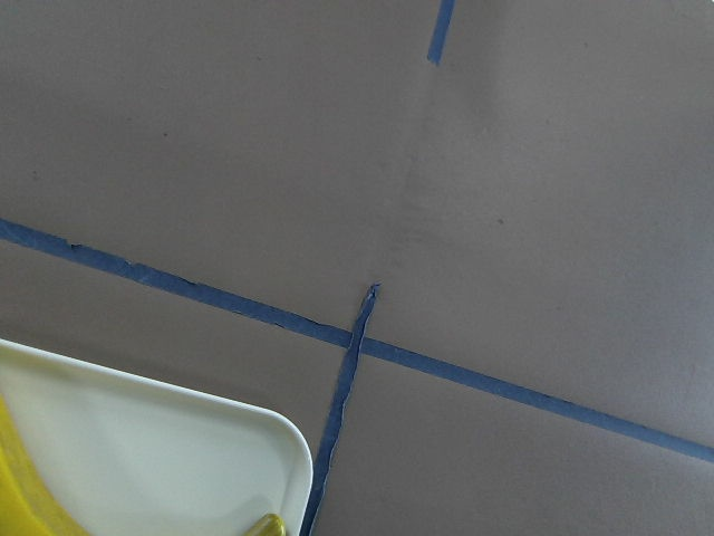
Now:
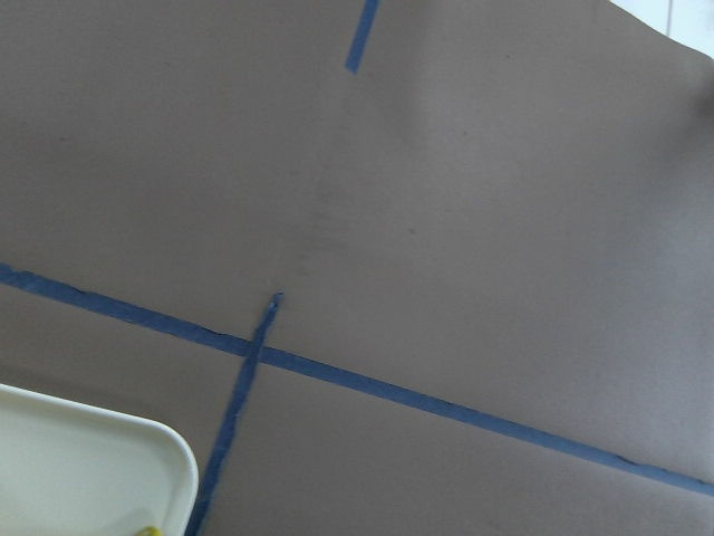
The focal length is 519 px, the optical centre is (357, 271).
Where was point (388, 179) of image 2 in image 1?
[476, 170]
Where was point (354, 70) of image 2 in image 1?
[436, 61]
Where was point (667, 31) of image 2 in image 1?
out of view
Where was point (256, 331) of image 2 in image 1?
[355, 322]
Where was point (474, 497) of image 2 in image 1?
[575, 490]
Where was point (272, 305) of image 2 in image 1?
[370, 296]
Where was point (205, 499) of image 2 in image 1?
[316, 489]
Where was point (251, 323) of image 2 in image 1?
[351, 314]
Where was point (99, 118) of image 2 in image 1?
[203, 116]
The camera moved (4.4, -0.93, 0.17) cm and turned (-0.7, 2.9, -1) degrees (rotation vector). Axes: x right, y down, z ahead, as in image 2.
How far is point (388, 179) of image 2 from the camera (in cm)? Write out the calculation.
Match in image 1: (476, 170)
Lens distortion: small
Corrected for the turn = (476, 170) rotated by (0.7, -2.9, 1) degrees = (451, 166)
Shift in x = 451 - 388 = 63 px
Pixels from centre = 451 - 357 = 94 px
Depth = (focal length * move right - pixels from centre * move ahead) / shift = (519 * 4.4 - 94 * 0.17) / 63 = (2283.6 - 15.98) / 63 = 2267.62 / 63 = 36.0 cm
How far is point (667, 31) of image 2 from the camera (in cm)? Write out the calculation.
Match in image 1: out of view, so can't triangulate
Estimated depth ≈ 50.3 cm
